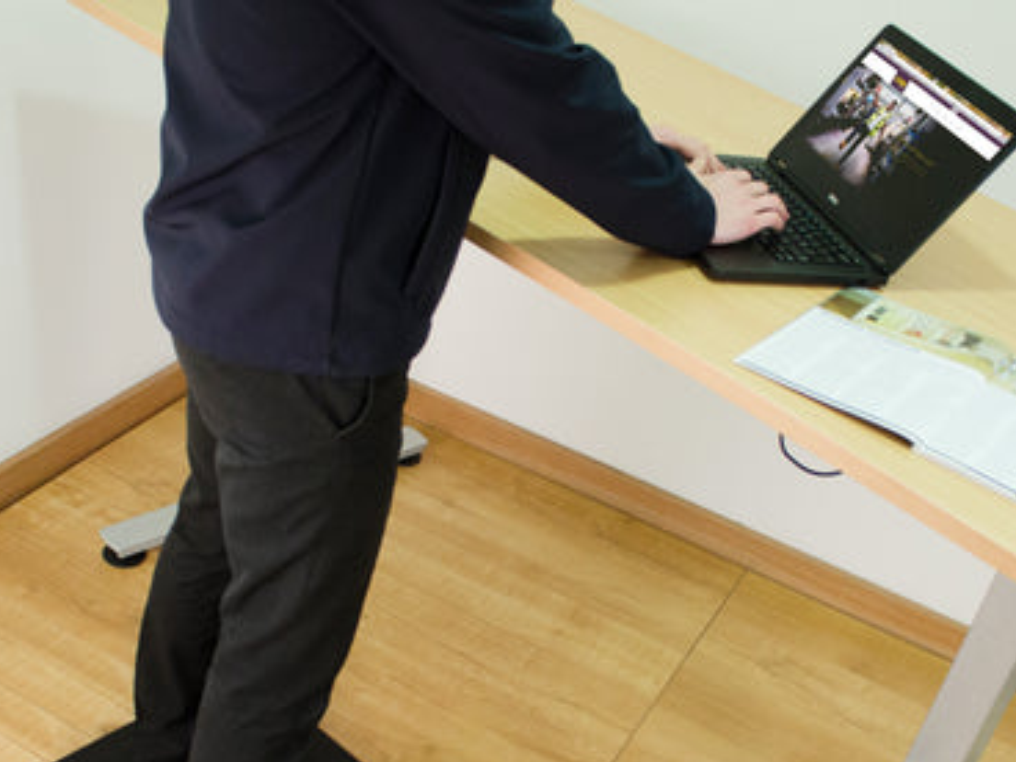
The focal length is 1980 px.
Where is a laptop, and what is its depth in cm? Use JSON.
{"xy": [873, 169], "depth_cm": 236.0}
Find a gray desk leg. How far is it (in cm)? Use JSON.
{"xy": [161, 520], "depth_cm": 315.1}
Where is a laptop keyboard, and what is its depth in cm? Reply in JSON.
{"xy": [799, 230], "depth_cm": 235.8}
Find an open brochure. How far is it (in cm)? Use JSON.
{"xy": [975, 409], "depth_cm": 211.6}
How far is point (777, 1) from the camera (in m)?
2.897
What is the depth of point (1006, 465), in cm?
203.6
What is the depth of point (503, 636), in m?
3.125
